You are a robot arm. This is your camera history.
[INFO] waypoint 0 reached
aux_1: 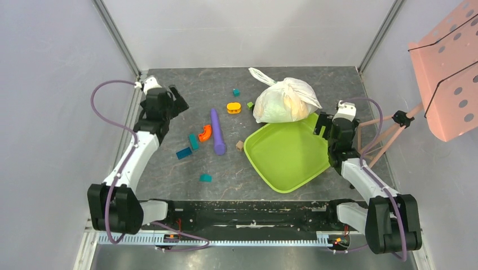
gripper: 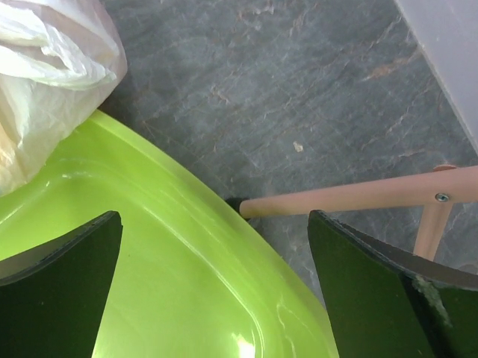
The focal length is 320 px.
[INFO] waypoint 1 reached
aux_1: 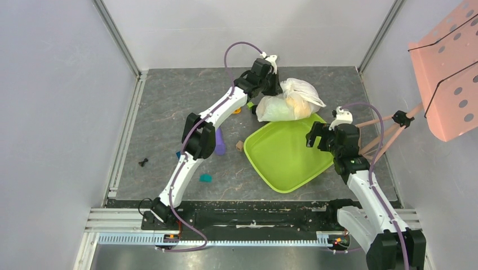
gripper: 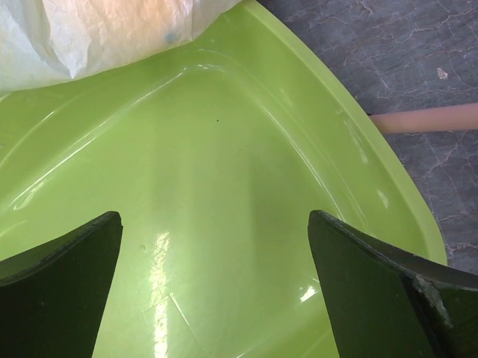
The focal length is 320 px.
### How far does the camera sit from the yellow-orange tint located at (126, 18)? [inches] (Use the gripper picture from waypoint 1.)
6 inches

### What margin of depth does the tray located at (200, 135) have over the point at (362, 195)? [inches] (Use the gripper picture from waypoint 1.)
2 inches

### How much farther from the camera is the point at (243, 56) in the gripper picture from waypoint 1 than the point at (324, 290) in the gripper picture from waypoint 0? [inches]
5 inches

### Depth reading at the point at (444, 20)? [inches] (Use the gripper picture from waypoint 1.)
10 inches

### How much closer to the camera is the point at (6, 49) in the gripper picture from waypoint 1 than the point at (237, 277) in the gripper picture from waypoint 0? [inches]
3 inches

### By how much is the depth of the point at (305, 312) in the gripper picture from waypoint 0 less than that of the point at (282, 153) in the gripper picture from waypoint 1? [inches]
4 inches

